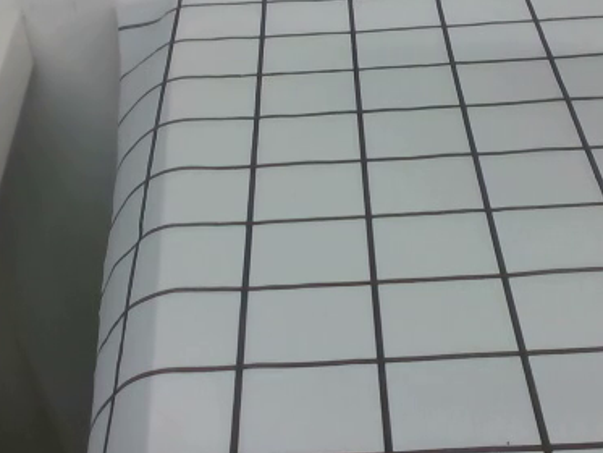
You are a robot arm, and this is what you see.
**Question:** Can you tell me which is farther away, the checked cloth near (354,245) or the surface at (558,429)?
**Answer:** Farther: the checked cloth near (354,245)

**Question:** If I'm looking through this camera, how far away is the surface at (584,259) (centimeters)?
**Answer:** About 37.9 centimeters from the camera.

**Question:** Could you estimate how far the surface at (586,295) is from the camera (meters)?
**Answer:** It's 0.364 meters away.

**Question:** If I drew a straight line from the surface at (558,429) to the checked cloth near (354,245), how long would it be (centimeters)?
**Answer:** It comes to 11.5 centimeters.

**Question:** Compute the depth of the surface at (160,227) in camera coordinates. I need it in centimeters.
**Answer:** Close to 41.2 centimeters.

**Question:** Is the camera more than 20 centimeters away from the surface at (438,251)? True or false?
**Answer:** True.

